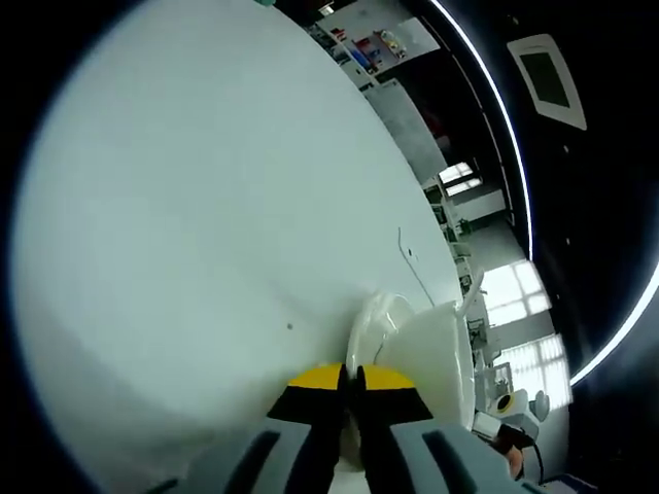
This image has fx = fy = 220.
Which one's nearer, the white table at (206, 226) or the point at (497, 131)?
The white table at (206, 226) is closest.

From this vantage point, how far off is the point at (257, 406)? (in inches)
Maybe 3.1 inches.

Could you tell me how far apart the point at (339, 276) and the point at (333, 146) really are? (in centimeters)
It's about 16.2 centimeters.

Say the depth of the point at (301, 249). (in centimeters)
About 13.5 centimeters.

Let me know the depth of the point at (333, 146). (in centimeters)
Close to 22.7 centimeters.

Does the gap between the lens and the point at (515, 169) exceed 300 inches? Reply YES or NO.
NO

